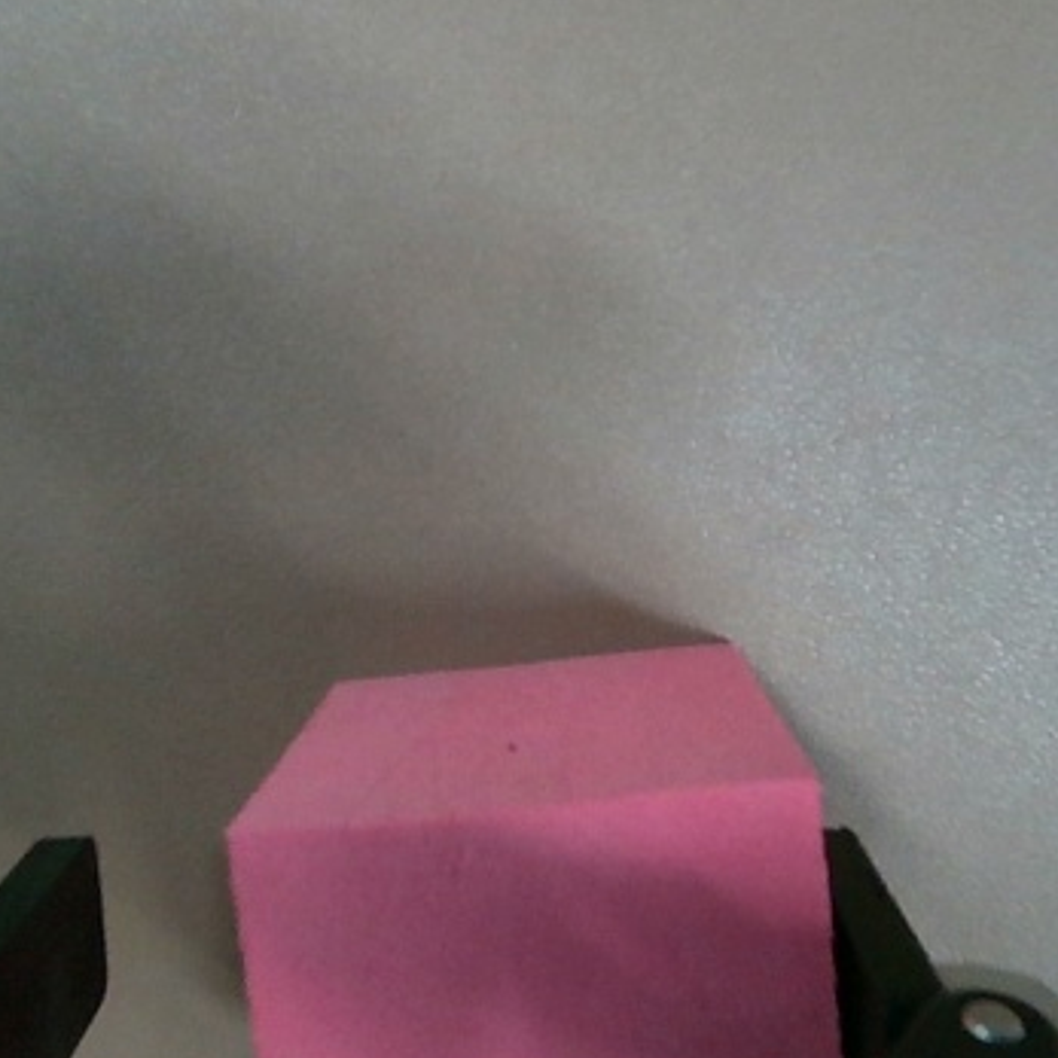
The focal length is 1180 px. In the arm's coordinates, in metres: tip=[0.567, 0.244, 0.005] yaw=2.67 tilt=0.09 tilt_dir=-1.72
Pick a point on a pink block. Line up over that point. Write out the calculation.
Pink block: pixel (532, 888)
Where the gripper would land: (450, 849)
Offset right in the picture ≈ 0.012 m
Offset up in the picture ≈ 0.015 m (measured parallel to the ground, though from here the point appears below the landing spot)
Picture right, in the arm's axes = (cos(yaw), sin(yaw)) = (cos(2.67), sin(2.67)) = (-0.891, 0.454)
Picture up, in the arm's axes = (-sin(yaw), cos(yaw)) = (-0.454, -0.891)
Move = offset right * picture right + offset up * picture up = 0.012 * (-0.891, 0.454) + 0.015 * (-0.454, -0.891) = (-0.018, -0.008) m
Target = tip + move = (0.567, 0.244) + (-0.018, -0.008) = (0.549, 0.236) m
Distance to move = sqrt((-0.018)^2 + (-0.008)^2) = 0.01970 m
Already lined up (within 0.02 m)? 0.01970 < 0.02, so yes
